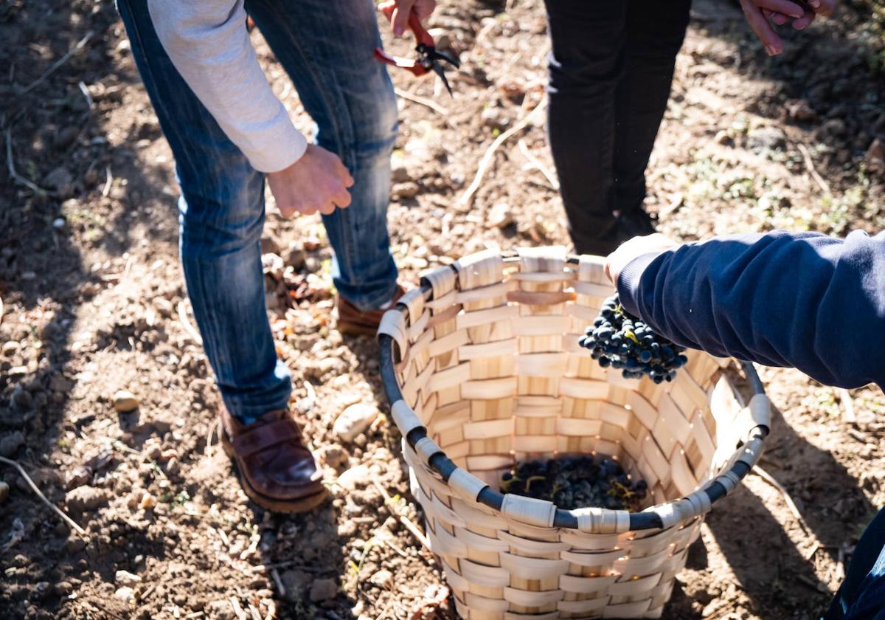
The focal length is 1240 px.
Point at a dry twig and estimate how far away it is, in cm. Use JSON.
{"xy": [495, 147], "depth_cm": 268.6}
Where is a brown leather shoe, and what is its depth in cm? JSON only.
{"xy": [273, 462], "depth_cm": 203.5}
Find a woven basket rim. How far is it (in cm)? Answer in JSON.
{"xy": [574, 517], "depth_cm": 162.2}
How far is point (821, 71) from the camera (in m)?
2.80
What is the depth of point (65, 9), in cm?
306.1
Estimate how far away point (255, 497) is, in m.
2.05
